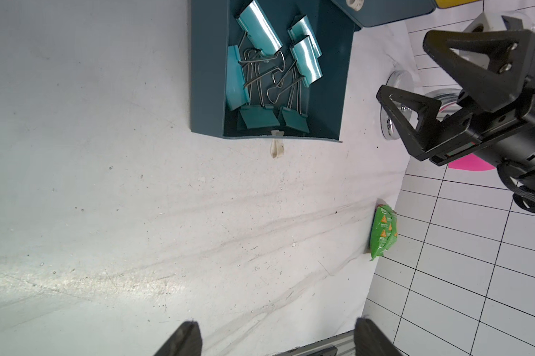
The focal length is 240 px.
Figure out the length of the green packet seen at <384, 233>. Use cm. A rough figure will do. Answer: 14 centimeters
